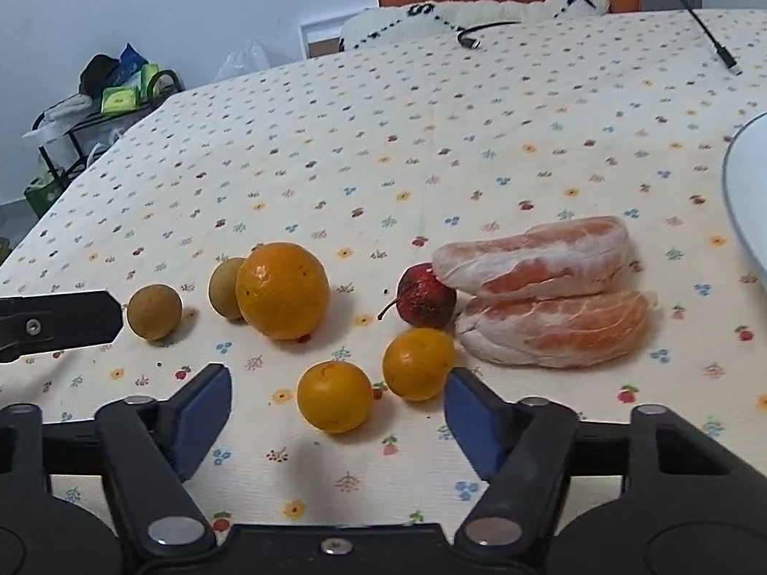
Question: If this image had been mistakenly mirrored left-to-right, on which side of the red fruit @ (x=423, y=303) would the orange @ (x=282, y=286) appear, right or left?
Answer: right

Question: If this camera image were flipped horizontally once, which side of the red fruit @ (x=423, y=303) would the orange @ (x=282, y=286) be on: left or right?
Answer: right

